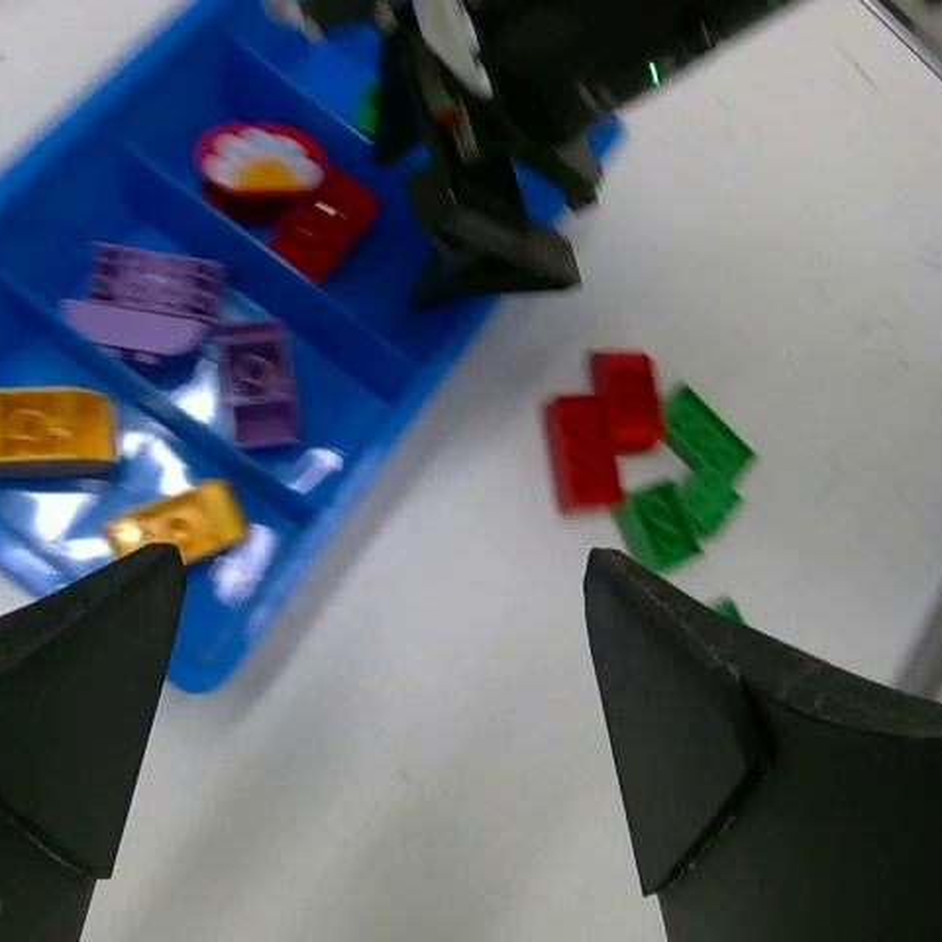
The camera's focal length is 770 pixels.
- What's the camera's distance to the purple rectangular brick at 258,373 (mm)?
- roughly 365 mm
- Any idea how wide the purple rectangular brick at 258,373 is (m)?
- roughly 0.034 m
